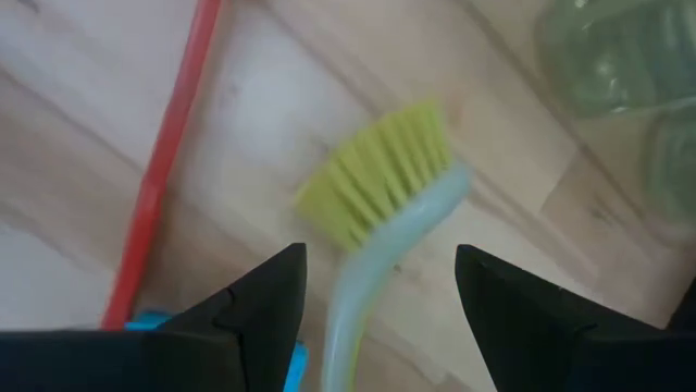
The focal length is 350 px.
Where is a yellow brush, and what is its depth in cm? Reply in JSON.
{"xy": [389, 184], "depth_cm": 15.0}
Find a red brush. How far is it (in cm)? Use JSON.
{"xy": [153, 185], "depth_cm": 13.0}
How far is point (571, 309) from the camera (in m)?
0.065
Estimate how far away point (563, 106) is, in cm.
16.8
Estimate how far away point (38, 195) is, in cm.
12.2
